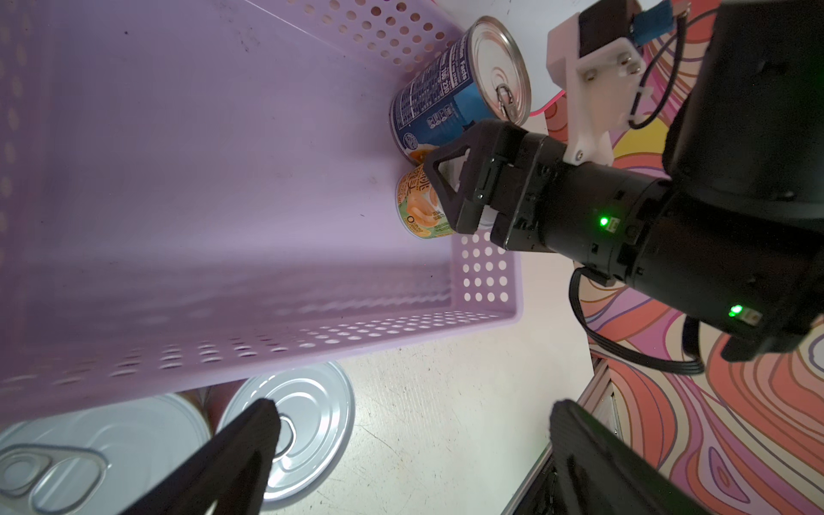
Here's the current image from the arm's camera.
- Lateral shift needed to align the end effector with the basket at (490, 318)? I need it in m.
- right: 0.070 metres
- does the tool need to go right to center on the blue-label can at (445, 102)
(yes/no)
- yes
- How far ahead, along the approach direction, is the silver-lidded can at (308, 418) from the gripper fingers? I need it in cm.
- approximately 4.5 centimetres
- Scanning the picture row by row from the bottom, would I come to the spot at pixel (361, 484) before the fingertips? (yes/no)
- yes
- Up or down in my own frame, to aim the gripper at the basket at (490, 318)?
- down
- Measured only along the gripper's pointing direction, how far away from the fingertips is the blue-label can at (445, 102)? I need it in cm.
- approximately 21.4 centimetres
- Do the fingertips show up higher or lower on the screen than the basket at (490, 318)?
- lower
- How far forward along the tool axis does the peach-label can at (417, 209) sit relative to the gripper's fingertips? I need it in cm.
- approximately 20.1 centimetres
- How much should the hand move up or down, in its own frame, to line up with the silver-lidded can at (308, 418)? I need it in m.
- down: 0.065 metres
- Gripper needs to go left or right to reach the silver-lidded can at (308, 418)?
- left
